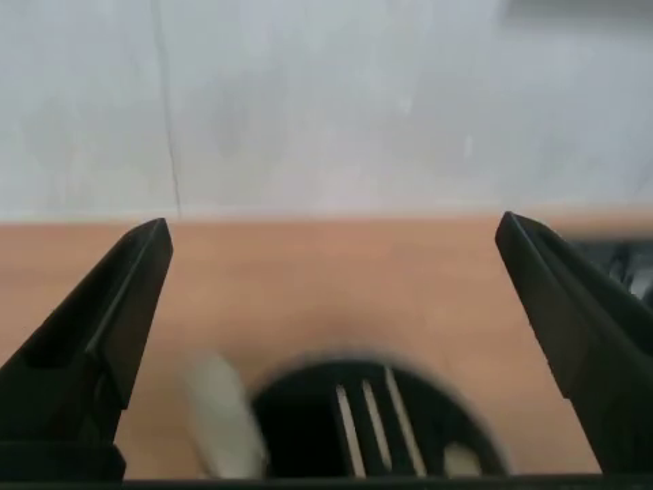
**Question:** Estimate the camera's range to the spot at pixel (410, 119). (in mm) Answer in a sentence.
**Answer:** From the lens, the spot at pixel (410, 119) is about 630 millimeters away.

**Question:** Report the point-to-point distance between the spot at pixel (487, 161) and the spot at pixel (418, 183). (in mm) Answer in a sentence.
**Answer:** The distance of the spot at pixel (487, 161) from the spot at pixel (418, 183) is about 108 millimeters.

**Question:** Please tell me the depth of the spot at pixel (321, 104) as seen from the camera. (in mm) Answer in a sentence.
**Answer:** The distance from the camera to the spot at pixel (321, 104) is 587 millimeters.

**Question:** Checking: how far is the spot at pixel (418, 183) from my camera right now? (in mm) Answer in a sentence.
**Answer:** The spot at pixel (418, 183) has a depth from the camera of 696 millimeters.

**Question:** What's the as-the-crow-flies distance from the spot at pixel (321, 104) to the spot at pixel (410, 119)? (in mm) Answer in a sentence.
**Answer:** distance from the spot at pixel (321, 104) to the spot at pixel (410, 119) is roughly 131 millimeters

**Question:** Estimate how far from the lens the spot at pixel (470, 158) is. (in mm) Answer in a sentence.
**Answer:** The picture puts the spot at pixel (470, 158) at a depth of 683 millimeters.

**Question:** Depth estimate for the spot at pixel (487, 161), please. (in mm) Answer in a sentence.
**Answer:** Looking through the camera, the spot at pixel (487, 161) is about 683 millimeters away.

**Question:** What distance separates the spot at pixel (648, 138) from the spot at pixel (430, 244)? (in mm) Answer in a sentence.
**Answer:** From the spot at pixel (648, 138) to the spot at pixel (430, 244) it is 352 millimeters.

